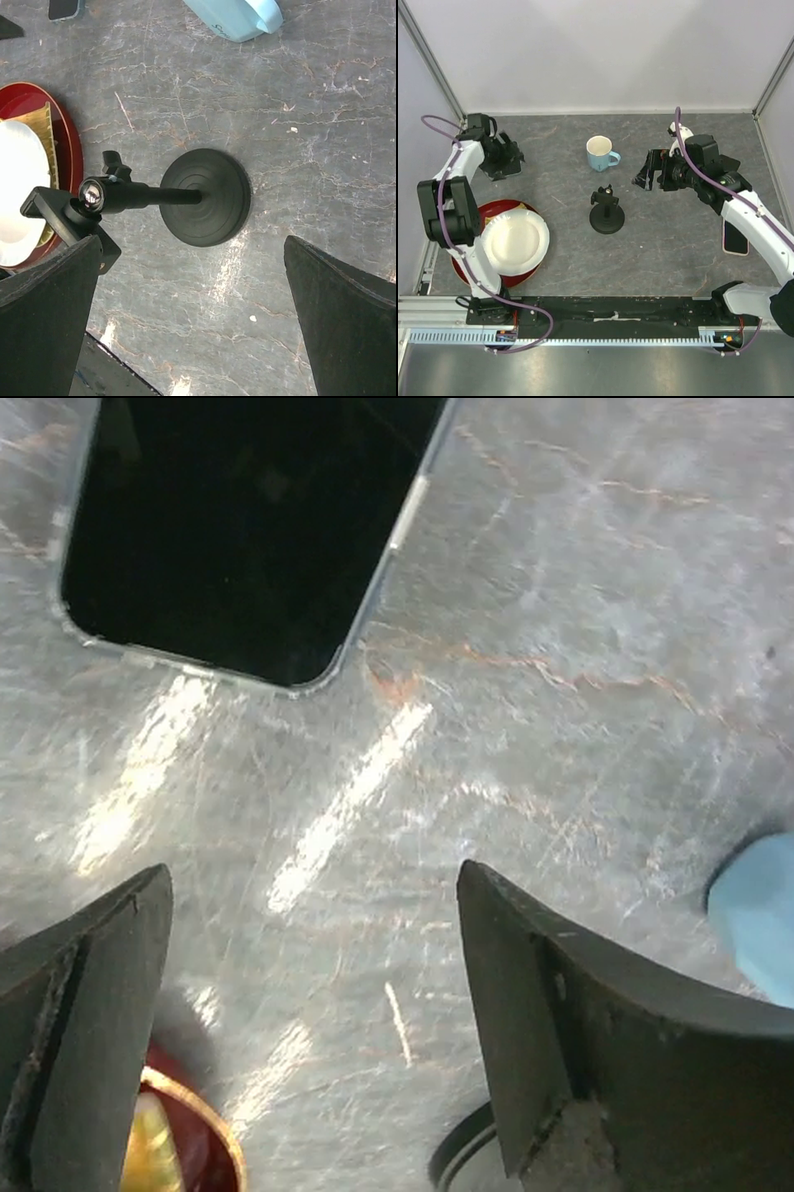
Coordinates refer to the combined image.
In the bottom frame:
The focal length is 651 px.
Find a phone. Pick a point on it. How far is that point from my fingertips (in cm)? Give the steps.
Where the fingertips would meet: pixel (314, 878), depth ≈ 14.9 cm
Phone: pixel (248, 532), depth ≈ 14.5 cm
Forward = object depth − fingertip depth = 14.5 − 14.9 = -0.4 cm
Right of the fingertips ≈ -1.5 cm
Down from the fingertips ≈ -7.8 cm
Distance = √(forward² + right² + down²) = √((-0.4)² + (-1.5)² + (-7.8)²) = 8.0 cm
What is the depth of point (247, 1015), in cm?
24.8
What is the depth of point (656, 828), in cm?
27.8
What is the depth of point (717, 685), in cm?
24.2
